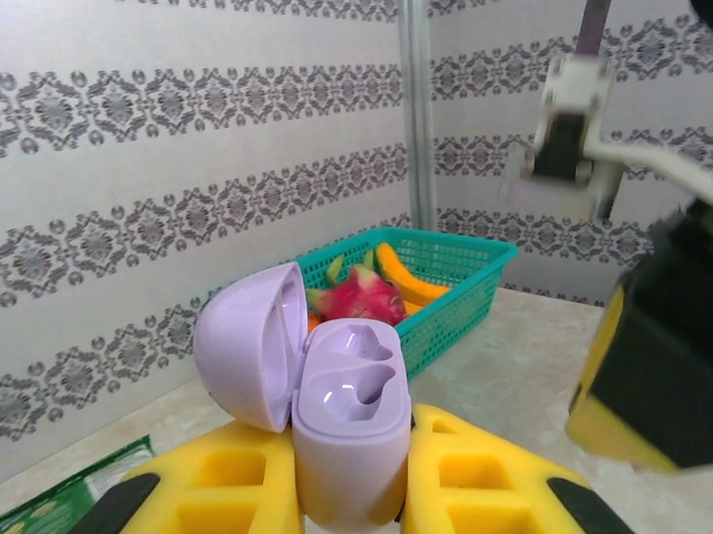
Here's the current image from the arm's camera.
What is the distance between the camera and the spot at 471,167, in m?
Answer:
About 0.786 meters
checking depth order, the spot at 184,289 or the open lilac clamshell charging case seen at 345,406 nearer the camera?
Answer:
The open lilac clamshell charging case seen at 345,406
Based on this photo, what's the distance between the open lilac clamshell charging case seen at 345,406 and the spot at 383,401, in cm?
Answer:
About 0.8 centimeters
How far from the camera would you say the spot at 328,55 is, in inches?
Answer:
About 25.8 inches
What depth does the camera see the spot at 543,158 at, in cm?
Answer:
About 15.4 centimeters
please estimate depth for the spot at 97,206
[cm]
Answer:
About 45.8 centimeters
